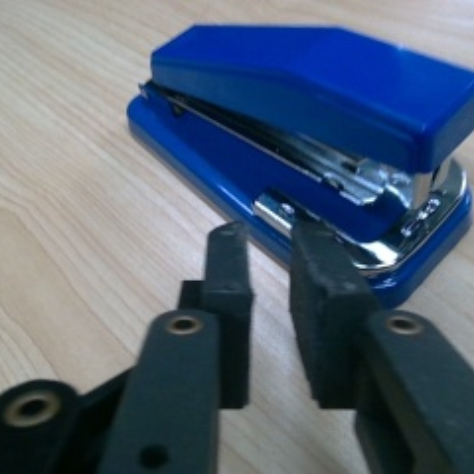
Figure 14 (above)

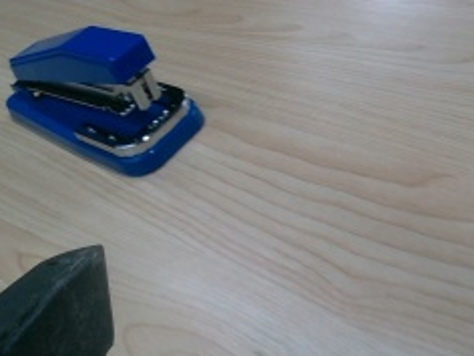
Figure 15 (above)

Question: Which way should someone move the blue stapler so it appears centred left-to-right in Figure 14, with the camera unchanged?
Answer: Left

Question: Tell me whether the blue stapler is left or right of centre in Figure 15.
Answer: Left

